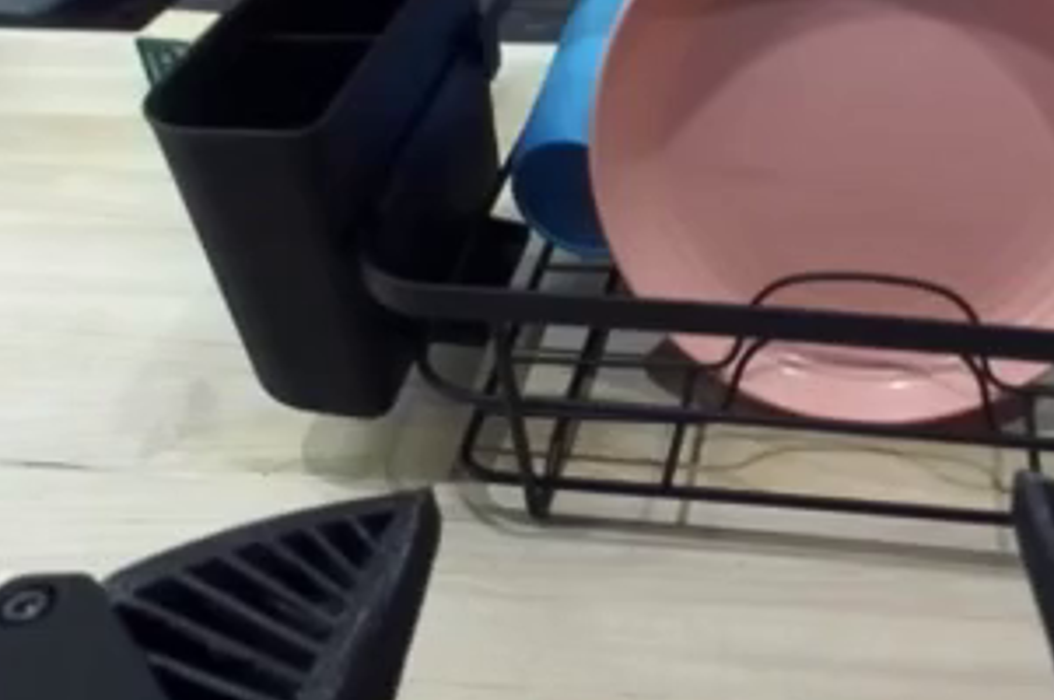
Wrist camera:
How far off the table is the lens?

285 mm.

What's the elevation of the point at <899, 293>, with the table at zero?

42 mm.

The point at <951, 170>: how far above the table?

79 mm.

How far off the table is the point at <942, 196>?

71 mm.

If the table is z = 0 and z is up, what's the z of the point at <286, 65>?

111 mm.

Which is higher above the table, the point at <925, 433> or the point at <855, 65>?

The point at <855, 65>.

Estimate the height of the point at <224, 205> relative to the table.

108 mm.

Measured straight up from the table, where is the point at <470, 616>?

0 mm.

